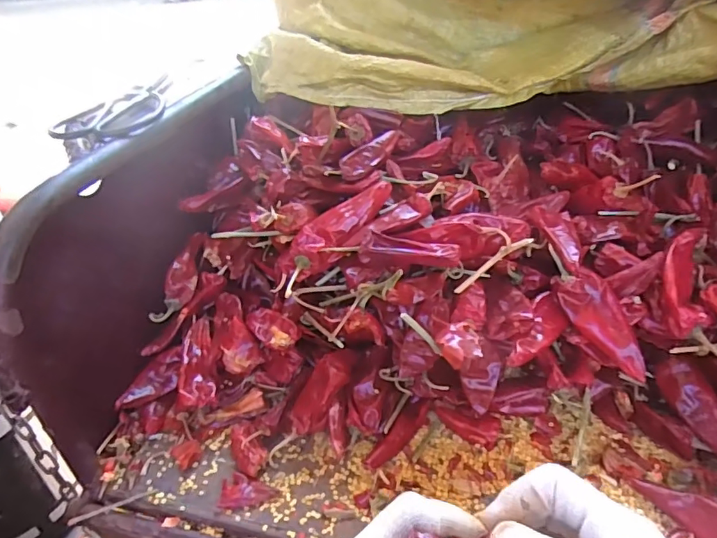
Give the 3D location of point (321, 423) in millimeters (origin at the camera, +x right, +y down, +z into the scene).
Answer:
(-31, 127, 417)

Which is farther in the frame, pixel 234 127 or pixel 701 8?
pixel 234 127

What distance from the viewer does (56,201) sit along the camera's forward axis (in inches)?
13.51

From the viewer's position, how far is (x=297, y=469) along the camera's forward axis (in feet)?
1.336

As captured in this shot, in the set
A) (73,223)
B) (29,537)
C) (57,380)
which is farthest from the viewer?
(29,537)

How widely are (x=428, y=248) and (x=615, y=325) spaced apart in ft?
0.500

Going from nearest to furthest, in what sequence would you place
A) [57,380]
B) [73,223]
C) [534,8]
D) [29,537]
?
[73,223] → [57,380] → [534,8] → [29,537]

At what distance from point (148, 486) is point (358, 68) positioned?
1.345ft

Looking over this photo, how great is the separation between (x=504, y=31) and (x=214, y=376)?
471mm

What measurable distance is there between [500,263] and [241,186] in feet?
0.892

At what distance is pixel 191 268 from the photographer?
49.9 cm

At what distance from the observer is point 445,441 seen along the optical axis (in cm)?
41.5

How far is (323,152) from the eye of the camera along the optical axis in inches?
18.73

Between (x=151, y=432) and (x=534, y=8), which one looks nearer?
(x=151, y=432)

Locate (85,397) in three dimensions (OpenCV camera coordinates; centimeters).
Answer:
(-24.4, 11.5, 45.3)

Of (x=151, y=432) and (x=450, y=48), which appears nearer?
(x=151, y=432)

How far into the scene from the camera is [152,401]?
45.5 cm

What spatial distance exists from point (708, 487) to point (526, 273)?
0.194 m

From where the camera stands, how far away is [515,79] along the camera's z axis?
1.632 ft

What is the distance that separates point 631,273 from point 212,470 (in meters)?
0.371

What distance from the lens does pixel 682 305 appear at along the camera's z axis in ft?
1.203

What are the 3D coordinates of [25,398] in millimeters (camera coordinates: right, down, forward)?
(-225, 87, 342)

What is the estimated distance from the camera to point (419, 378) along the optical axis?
1.341 feet
